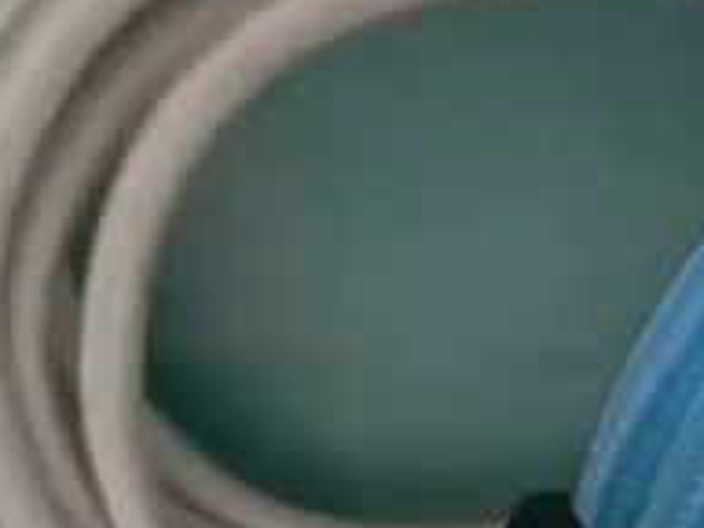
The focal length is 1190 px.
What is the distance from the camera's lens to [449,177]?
14.1 cm

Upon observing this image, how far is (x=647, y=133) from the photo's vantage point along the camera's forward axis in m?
0.136

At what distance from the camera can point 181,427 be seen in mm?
154

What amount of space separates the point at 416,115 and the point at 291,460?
49mm

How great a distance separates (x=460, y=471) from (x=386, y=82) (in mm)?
52

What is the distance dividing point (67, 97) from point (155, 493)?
0.046 meters

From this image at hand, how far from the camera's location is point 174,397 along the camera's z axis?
153 millimetres

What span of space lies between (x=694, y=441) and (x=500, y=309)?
68 millimetres

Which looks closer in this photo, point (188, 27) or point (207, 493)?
point (188, 27)

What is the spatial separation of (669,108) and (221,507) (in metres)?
0.072

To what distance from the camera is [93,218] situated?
0.136 meters

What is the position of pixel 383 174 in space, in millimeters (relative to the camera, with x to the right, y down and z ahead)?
(4, -10, 141)

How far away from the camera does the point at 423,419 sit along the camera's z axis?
153 mm

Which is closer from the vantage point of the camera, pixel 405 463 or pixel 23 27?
pixel 23 27

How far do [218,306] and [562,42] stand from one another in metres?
0.052

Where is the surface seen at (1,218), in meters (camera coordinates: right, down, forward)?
(-0.036, -0.005, 0.129)

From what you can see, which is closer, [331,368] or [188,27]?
[188,27]

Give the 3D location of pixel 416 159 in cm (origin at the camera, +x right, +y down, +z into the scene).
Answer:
(0.8, -1.2, 14.0)

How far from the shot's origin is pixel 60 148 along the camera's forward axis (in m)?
0.129

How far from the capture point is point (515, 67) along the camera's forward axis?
0.443ft

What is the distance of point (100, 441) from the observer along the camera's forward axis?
0.449 ft
